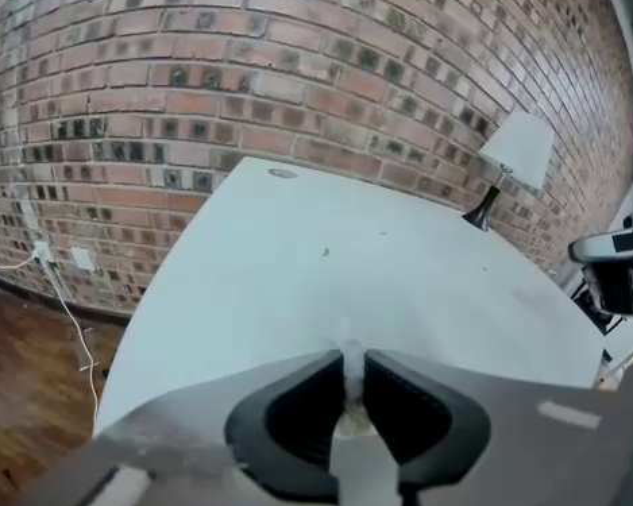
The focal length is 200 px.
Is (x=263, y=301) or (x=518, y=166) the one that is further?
(x=518, y=166)

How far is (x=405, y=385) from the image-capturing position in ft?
0.217

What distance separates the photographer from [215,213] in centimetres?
22.8

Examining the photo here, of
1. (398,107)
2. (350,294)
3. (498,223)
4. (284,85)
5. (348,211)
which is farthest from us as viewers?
(498,223)

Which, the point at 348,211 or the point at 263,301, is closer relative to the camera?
the point at 263,301

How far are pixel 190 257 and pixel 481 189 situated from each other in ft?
2.759

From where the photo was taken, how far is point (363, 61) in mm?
346

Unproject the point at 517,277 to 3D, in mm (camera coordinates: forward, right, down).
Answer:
(290, 397, 52)

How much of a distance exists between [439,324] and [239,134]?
52.0 centimetres

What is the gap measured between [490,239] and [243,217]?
60.6cm

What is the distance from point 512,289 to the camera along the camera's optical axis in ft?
0.807

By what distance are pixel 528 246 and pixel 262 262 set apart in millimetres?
1432

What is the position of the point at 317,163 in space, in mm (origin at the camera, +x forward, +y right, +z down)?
(489, 0, -224)

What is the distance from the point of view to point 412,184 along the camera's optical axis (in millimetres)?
547

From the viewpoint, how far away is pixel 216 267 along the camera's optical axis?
0.538 feet

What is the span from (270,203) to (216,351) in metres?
0.212

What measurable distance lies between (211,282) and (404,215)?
1.195 ft

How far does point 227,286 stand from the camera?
0.152 metres

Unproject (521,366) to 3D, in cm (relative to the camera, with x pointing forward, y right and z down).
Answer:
(12.6, 19.8, 11.7)

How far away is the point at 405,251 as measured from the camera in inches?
10.17

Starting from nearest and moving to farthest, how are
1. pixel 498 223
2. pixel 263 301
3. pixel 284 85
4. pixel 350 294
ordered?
pixel 263 301 < pixel 350 294 < pixel 284 85 < pixel 498 223

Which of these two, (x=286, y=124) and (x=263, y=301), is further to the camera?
(x=286, y=124)

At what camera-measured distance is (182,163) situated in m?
0.443
